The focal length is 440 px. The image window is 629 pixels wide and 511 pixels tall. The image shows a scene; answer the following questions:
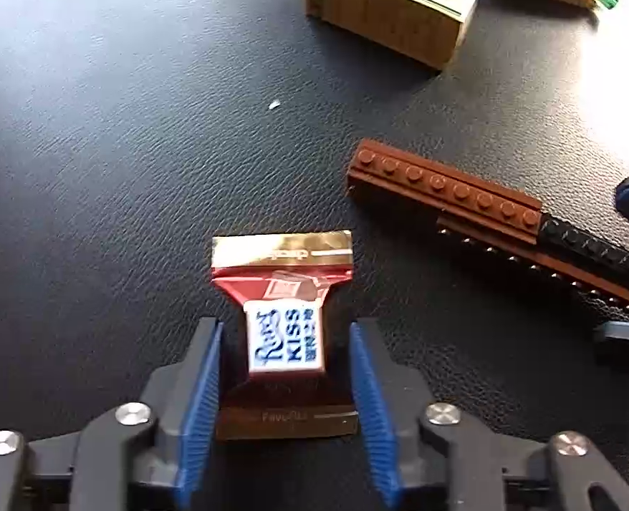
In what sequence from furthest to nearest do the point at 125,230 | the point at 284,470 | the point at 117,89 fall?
the point at 117,89
the point at 125,230
the point at 284,470

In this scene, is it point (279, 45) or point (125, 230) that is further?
point (279, 45)

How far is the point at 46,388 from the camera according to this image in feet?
0.387

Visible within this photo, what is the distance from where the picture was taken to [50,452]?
2.80 inches

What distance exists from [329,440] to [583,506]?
0.078 meters

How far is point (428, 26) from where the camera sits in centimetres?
15.9

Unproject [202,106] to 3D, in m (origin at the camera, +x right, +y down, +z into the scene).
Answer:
(-0.043, -0.058, 0.160)

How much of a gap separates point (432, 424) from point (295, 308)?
0.159ft

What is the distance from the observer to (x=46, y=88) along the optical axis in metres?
0.158

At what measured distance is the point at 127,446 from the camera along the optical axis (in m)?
0.070

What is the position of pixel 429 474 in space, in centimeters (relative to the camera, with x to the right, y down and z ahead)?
(2.1, 4.0, 7.1)

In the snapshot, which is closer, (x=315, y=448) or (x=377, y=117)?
(x=315, y=448)

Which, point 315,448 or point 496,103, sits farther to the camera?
point 496,103

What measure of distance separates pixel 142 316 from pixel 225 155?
6.4 centimetres

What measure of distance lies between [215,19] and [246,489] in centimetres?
19.0

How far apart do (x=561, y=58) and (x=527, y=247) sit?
13.6 centimetres

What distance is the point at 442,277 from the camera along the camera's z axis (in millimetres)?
143

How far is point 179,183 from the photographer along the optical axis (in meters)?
0.147

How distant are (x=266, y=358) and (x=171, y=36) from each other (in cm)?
15.0

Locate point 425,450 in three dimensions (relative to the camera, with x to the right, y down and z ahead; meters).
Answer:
(0.022, 0.038, 0.077)

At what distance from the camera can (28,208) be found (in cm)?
13.8

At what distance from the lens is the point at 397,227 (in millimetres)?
148

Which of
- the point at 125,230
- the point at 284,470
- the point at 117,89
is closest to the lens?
the point at 284,470
